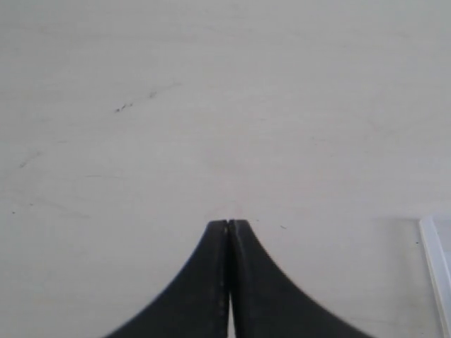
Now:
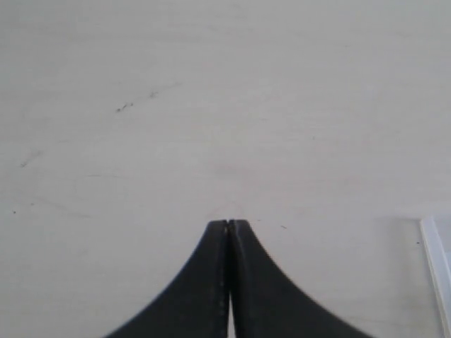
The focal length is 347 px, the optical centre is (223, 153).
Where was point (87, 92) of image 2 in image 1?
[86, 93]
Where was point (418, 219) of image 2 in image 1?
[417, 219]
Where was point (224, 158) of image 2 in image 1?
[223, 158]
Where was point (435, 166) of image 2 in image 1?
[433, 166]
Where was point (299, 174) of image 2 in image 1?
[297, 174]
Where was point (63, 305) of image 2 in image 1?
[62, 305]
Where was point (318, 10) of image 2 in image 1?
[317, 11]
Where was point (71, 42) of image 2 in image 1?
[71, 43]
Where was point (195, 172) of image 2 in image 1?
[194, 172]
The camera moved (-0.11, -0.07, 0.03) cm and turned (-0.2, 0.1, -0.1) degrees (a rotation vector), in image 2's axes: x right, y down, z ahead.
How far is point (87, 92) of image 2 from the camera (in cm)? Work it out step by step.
Same point in image 1: (86, 93)
Lens distortion: small
With the camera's turn undone = (86, 93) rotated by (0.2, -0.1, 0.1) degrees = (85, 91)
Shift in x = 85 - 87 = -2 px, too small to triangulate
Estimated depth ≈ 27.8 cm
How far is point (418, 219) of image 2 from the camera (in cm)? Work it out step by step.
Same point in image 1: (417, 219)
Lens distortion: small
With the camera's turn undone = (417, 219) rotated by (0.2, -0.1, 0.1) degrees = (416, 218)
Shift in x = 416 - 418 = -2 px, too small to triangulate
Estimated depth ≈ 24.5 cm
